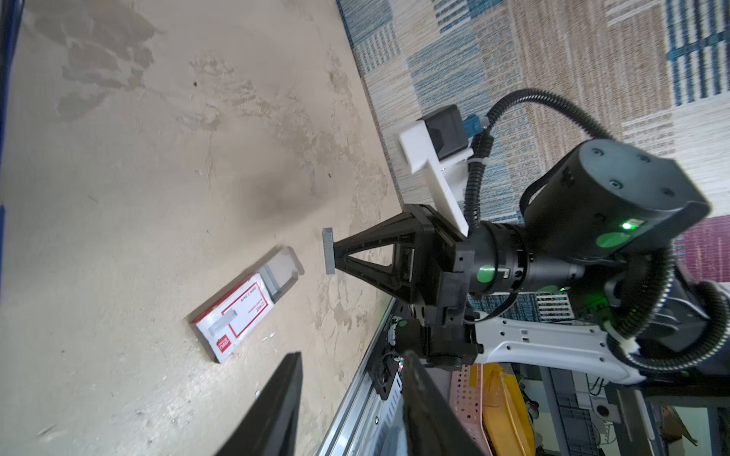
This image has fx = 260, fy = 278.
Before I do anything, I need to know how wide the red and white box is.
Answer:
It measures about 40 mm.
